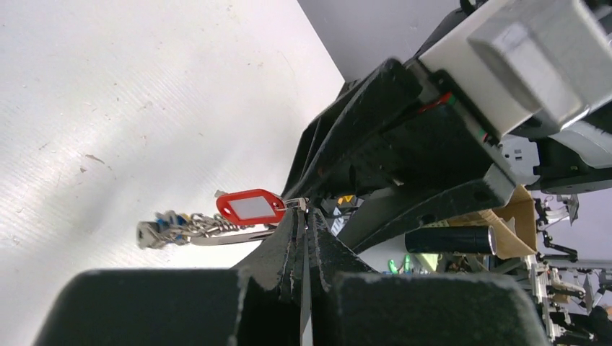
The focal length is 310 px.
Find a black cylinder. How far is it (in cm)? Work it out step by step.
Pixel: (470, 239)
Endpoints: (405, 240), (494, 240)
Apparent size = 494 − 405 = 89 px
Real size ≈ 21.2 cm
Distance = focal length × real size / apparent size = 310 × 21.2 / 89 = 73.8 cm
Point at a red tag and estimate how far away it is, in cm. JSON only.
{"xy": [253, 207], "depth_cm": 17.5}
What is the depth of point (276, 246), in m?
0.094
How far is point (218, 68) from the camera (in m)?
0.445
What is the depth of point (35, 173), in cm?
27.5
